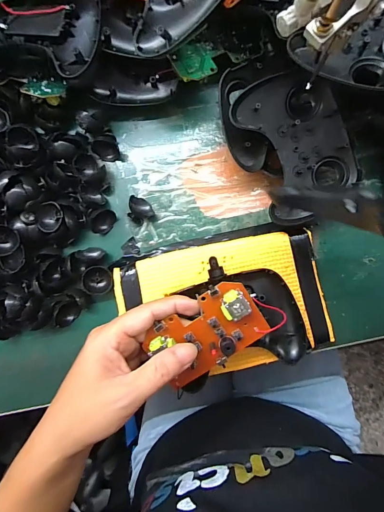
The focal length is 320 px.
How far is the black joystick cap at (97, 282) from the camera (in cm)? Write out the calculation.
Opposite edges: (81, 280), (112, 280)
Actual span ≈ 2.9 cm
Span in pixels = 112 - 81 = 31 px
Depth = focal length * actual span / span in pixels = 320 * 2.9 / 31 = 29.9 cm
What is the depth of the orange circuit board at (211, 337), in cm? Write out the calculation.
Opposite edges: (148, 355), (248, 292)
Actual span ≈ 9.1 cm
Span in pixels = sqrt((248 - 148)^2 + (355 - 292)^2) = 118 px
Depth = focal length * actual span / span in pixels = 320 * 9.1 / 118 = 24.7 cm
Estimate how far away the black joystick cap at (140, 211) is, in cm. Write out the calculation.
Opposite edges: (141, 197), (141, 224)
Actual span ≈ 2.6 cm
Span in pixels = 224 - 197 = 27 px
Depth = focal length * actual span / span in pixels = 320 * 2.6 / 27 = 30.8 cm
